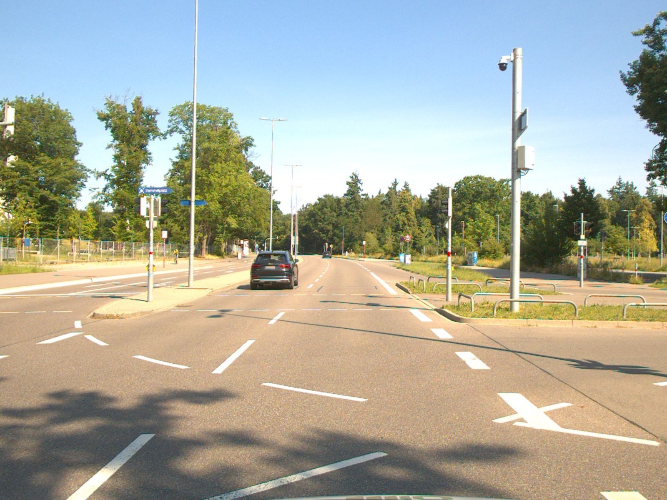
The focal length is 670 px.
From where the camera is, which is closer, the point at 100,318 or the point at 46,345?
the point at 46,345

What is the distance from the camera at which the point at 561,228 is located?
4856 centimetres

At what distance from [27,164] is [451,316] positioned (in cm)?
7633

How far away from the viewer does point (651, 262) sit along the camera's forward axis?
7216 centimetres

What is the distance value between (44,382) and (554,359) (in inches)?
263

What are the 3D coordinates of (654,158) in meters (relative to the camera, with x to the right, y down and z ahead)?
(21.19, -5.78, 43.52)

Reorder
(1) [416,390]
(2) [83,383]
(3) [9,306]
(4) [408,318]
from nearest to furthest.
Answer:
(1) [416,390] → (2) [83,383] → (4) [408,318] → (3) [9,306]

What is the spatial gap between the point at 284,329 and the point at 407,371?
196 inches

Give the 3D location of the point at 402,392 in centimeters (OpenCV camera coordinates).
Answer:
(75, 148, 732)

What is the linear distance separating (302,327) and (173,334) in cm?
253

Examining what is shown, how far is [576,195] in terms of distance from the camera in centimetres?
4741

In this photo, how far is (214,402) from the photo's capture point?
22.2ft

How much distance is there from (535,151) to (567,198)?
33.7 metres

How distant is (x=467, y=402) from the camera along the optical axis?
681 centimetres

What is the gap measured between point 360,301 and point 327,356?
1152 cm

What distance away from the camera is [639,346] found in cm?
1110

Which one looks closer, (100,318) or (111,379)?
(111,379)

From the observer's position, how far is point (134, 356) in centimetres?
1000

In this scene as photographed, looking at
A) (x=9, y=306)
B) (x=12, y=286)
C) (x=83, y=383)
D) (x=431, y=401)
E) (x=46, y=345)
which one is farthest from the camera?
(x=12, y=286)

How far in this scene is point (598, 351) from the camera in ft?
34.4

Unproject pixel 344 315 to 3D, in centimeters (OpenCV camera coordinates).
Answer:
(26, 150, 1612)

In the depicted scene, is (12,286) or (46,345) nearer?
(46,345)

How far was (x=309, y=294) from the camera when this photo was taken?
24.6 m
